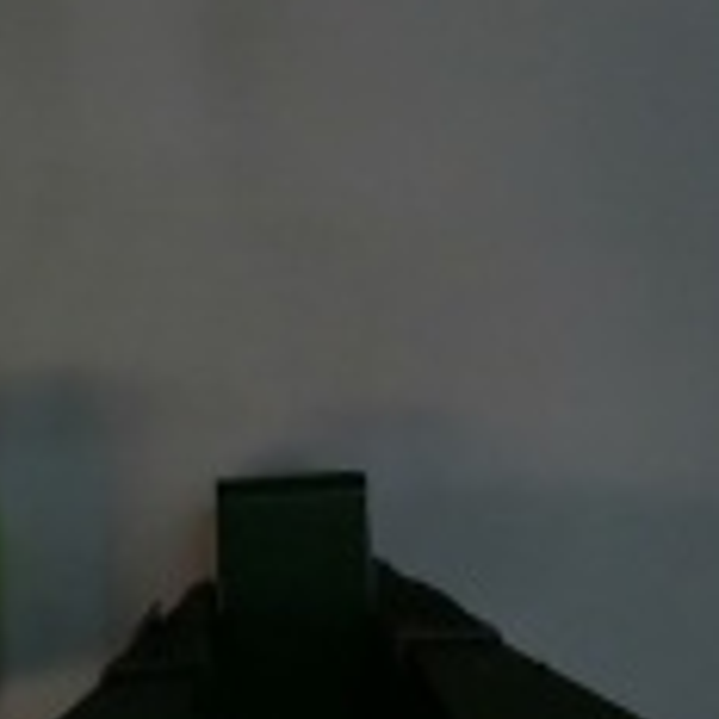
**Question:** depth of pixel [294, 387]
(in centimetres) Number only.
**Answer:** 16.8

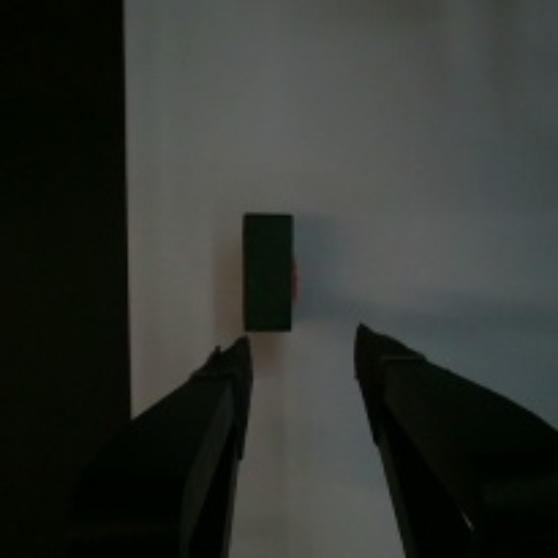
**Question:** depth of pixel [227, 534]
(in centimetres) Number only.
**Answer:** 10.8

